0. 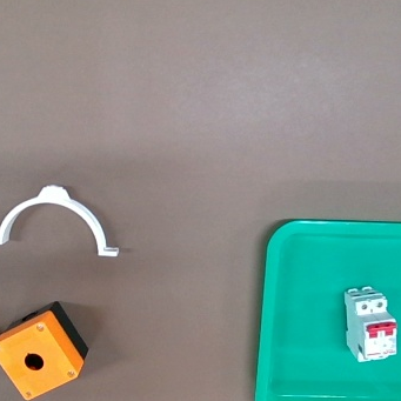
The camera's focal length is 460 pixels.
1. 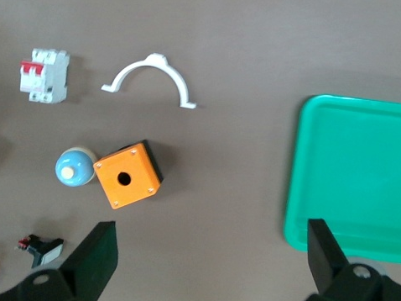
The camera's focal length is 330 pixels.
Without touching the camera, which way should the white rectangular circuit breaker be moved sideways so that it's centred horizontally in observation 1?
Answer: Right.
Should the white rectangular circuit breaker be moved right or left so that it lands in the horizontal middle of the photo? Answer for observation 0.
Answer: Left.
